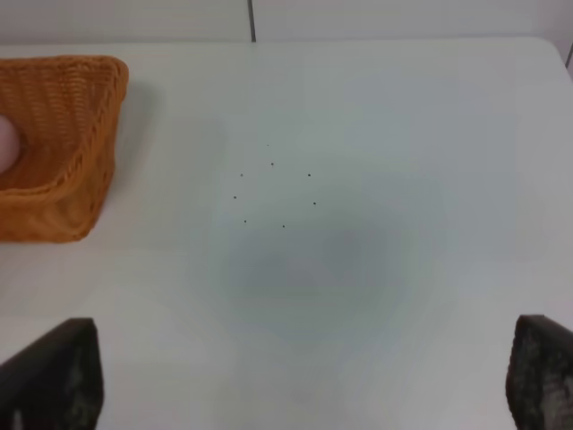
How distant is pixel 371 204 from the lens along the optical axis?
49.7 centimetres

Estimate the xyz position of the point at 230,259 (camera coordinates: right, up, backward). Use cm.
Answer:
(-4.7, -3.5, -46.7)

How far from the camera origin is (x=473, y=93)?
1.959ft

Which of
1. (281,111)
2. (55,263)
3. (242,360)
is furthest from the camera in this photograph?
(281,111)

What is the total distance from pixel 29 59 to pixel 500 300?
47.2 cm

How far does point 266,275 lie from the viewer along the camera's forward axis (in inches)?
17.82

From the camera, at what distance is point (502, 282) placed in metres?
0.43

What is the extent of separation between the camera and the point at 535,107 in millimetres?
575

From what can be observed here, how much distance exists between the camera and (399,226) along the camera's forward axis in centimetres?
47.8

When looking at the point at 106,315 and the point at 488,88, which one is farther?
the point at 488,88

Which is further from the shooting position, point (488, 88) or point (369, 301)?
point (488, 88)

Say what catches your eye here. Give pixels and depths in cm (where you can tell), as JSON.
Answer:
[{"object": "basket", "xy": [62, 152], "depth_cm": 55.3}, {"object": "peach", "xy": [8, 142]}]

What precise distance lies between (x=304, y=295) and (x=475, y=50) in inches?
15.83

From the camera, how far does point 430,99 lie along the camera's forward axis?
0.59m

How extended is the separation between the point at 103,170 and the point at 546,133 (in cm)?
43.3

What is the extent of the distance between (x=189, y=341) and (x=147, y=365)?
0.114ft

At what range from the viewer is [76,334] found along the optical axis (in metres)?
0.11

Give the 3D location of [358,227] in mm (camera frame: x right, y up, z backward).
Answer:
(66, -8, -481)
